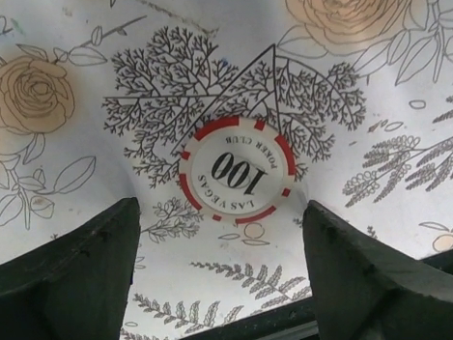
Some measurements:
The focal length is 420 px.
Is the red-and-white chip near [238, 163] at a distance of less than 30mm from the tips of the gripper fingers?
yes
